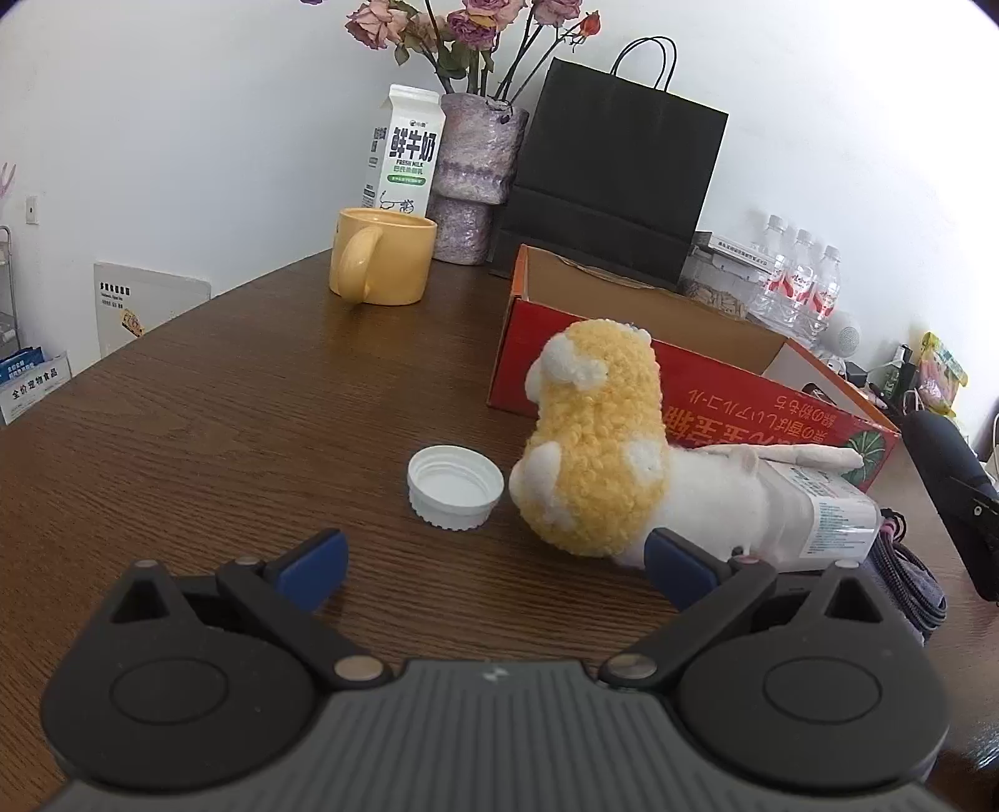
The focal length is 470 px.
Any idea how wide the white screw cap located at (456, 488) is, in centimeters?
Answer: Roughly 4.0 centimeters.
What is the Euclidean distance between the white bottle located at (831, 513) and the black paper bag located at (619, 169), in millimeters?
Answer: Roughly 522 millimeters.
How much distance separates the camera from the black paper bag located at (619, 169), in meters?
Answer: Roughly 0.542 meters.
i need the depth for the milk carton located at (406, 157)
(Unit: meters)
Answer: Roughly 0.509 meters.
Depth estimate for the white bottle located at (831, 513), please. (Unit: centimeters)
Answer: Roughly 17.8 centimeters.
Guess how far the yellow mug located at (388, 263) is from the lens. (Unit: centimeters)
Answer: Roughly 38.5 centimeters.
